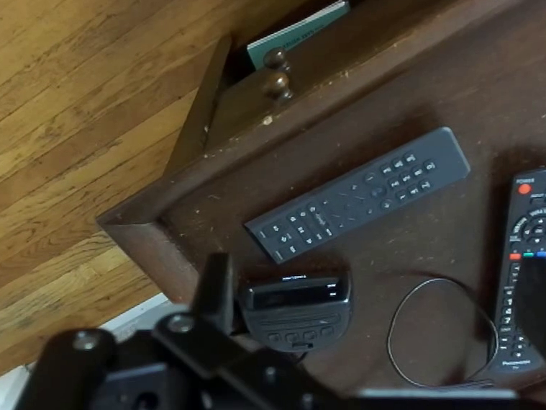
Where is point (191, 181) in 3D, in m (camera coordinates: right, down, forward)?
(-0.061, -0.018, 0.397)

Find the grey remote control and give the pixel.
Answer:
(358, 195)

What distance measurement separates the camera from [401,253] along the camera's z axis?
1.498 feet

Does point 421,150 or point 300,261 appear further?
point 300,261

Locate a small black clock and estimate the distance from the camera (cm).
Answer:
(298,321), 44.9 cm

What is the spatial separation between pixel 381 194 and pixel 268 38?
17.56 inches

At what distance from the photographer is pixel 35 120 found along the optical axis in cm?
113.0

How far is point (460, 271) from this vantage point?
1.526ft

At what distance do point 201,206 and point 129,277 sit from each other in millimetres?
970

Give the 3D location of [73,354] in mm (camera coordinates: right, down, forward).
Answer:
(-38, 29, 101)

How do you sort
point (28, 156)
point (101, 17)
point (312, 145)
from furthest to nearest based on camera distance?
1. point (28, 156)
2. point (101, 17)
3. point (312, 145)

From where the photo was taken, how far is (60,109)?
1.11 m

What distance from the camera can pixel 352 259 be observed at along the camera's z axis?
0.46 m

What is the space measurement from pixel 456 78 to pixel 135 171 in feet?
2.99

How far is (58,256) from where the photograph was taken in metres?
1.32

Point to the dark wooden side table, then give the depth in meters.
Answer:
(526, 81), 0.381 meters

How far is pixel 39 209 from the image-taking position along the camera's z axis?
4.102 ft

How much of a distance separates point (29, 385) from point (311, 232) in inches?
13.34

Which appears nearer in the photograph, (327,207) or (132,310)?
(327,207)

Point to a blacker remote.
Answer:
[515,289]

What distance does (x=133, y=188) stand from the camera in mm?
1202
